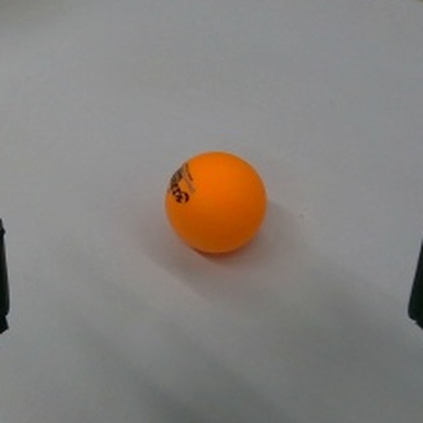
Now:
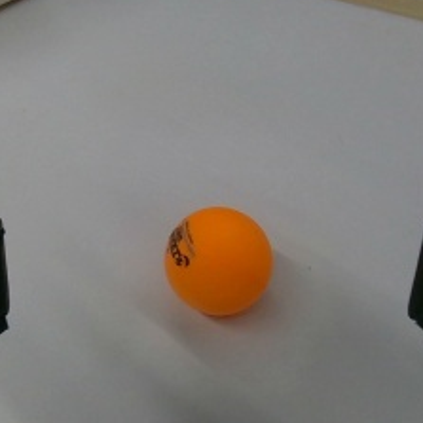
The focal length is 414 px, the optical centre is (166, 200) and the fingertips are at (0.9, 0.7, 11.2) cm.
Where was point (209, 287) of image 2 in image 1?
[207, 221]
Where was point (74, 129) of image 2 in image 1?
[77, 96]
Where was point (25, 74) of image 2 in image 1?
[29, 47]
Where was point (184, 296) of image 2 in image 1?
[183, 231]
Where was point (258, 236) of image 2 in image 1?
[254, 179]
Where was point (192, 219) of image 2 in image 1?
[192, 161]
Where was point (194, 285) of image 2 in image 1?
[192, 220]
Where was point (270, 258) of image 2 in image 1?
[264, 200]
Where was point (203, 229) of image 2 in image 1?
[202, 170]
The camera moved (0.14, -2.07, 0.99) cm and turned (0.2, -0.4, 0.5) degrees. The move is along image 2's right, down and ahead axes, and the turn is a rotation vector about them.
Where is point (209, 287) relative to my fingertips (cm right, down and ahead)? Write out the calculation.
Same point in image 1: (207, 221)
Lens distortion: small
Corrected for the turn = (207, 221) rotated by (-0.2, 0.4, -0.5) degrees = (210, 222)
Shift in y = 222 - 287 = -65 px
Pixels from centre = 222 - 200 = 22 px
Depth = (focal length * move down - pixels from centre * move ahead) / shift = (414 * (-2.07) - 22 * 0.99) / (-65) = (-856.98 - 21.78) / (-65) = -878.76 / (-65) = 13.5 cm
Right of the camera = (x - centre x) * depth / focal length = (209 - 166) * 13.5 / 414 = 1.4 cm
Down from the camera = (y - centre y) * depth / focal length = (287 - 200) * 13.5 / 414 = 2.8 cm
Offset = (right, down, depth) - fingertips = (1.4, 2.8, 13.5) - (0.9, 0.7, 11.2) = (0.5, 2.1, 2.3) cm
Is that point where the fingertips would close? no
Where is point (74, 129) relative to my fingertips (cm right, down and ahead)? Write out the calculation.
Same point in image 1: (77, 96)
Lens distortion: small
Corrected for the turn = (77, 96) rotated by (-0.2, 0.4, -0.5) degrees = (79, 98)
Shift in y = 98 - 129 = -31 px
Pixels from centre = 98 - 200 = -102 px
Depth = (focal length * move down - pixels from centre * move ahead) / shift = (414 * (-2.07) - (-102) * 0.99) / (-31) = (-856.98 - (-100.98)) / (-31) = -756 / (-31) = 24.4 cm
Right of the camera = (x - centre x) * depth / focal length = (74 - 166) * 24.4 / 414 = -5.4 cm
Down from the camera = (y - centre y) * depth / focal length = (129 - 200) * 24.4 / 414 = -4.2 cm
Offset = (right, down, depth) - fingertips = (-5.4, -4.2, 24.4) - (0.9, 0.7, 11.2) = (-6.3, -4.9, 13.2) cm
Is that point where the fingertips would close? no
